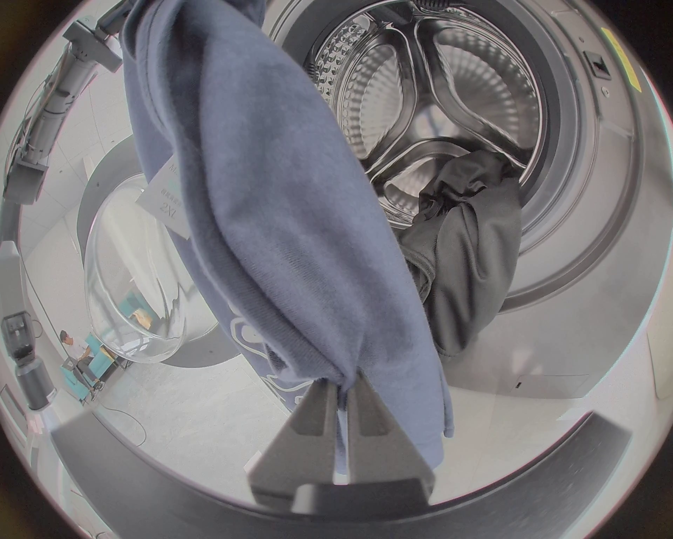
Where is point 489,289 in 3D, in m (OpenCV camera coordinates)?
(0.122, 0.016, 0.119)

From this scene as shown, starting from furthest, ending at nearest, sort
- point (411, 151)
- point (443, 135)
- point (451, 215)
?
point (411, 151), point (443, 135), point (451, 215)

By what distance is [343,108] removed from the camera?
1.232ft

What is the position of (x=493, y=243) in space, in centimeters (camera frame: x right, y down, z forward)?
(12.5, -2.1, 11.7)

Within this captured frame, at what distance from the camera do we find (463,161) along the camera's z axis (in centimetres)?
20.5

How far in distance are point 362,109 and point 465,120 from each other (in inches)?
9.54

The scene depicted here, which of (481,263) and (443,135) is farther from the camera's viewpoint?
(443,135)

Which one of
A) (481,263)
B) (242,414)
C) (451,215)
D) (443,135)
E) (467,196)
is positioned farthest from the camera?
(242,414)

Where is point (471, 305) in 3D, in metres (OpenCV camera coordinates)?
(0.113, 0.031, 0.130)

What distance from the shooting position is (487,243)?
120 mm

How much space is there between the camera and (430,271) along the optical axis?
15.2 centimetres

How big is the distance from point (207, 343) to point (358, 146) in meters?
0.566

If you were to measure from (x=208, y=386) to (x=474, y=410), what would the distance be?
892 millimetres

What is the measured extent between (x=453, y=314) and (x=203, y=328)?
1.141 feet

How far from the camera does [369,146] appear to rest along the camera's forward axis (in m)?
0.408

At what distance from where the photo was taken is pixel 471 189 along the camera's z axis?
196mm

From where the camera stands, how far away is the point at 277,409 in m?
0.412

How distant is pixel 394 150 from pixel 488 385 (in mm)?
526

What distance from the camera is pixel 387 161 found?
0.399 meters

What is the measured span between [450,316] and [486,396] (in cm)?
29.5

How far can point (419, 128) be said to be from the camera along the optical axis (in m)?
0.302

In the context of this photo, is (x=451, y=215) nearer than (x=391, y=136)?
Yes

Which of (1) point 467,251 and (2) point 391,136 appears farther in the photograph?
(2) point 391,136
